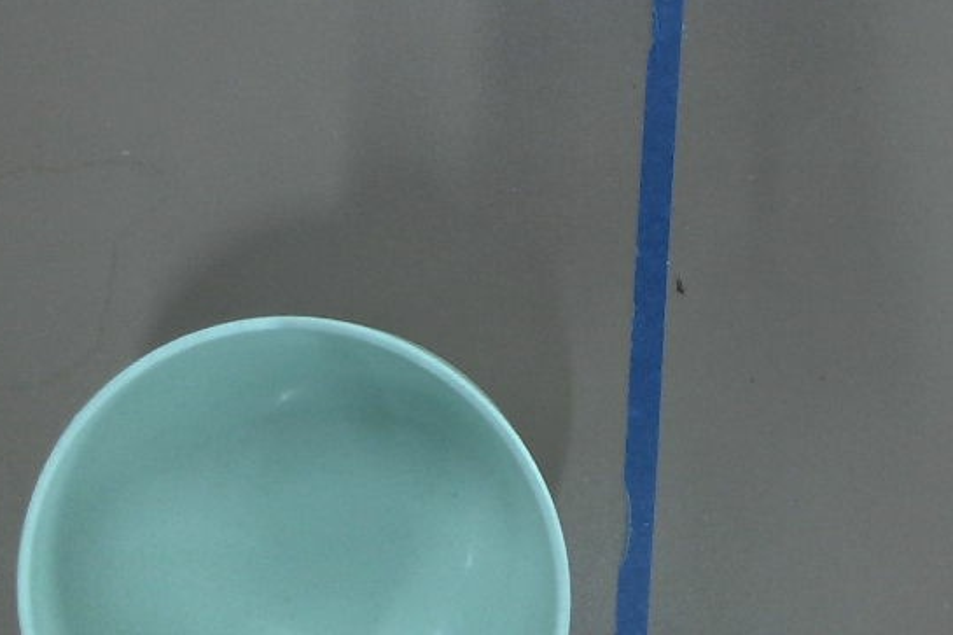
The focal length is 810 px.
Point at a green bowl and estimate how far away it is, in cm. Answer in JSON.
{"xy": [280, 476], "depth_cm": 24.5}
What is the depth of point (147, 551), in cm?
22.9
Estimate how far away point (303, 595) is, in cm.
24.5
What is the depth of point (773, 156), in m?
0.246
